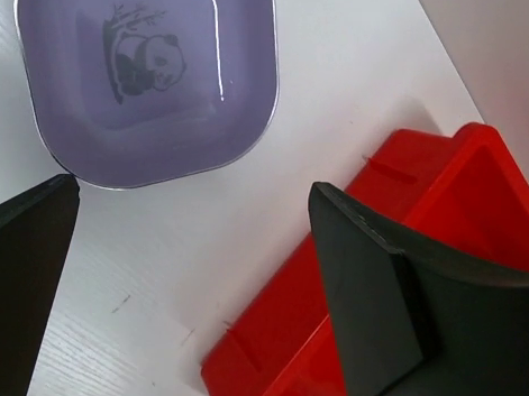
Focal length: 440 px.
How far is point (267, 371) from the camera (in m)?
0.284
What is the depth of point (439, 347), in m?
0.065
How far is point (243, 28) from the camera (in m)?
0.273
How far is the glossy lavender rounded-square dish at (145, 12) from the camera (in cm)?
25.3
